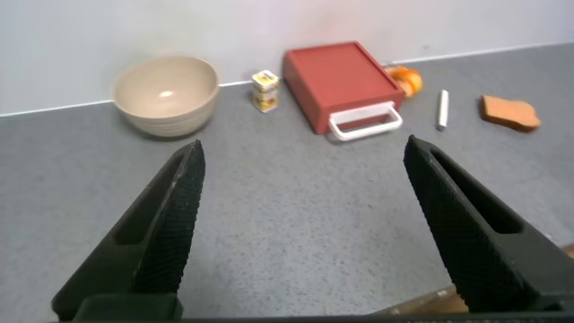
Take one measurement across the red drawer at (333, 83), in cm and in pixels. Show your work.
Real size: about 21.5 cm
Opposite edges: (293, 96), (383, 67)
Size in pixels = sqrt((383 - 293)^2 + (96 - 67)^2) = 95 px
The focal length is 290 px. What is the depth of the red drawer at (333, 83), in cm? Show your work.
Depth = focal length * real size / size in pixels = 290 * 21.5 / 95 = 65.6 cm
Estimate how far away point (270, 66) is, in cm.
71.4
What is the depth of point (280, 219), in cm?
48.8
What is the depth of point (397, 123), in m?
0.59
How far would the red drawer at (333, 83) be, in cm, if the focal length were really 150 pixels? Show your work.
Depth = focal length * real size / size in pixels = 150 * 21.5 / 95 = 33.9 cm
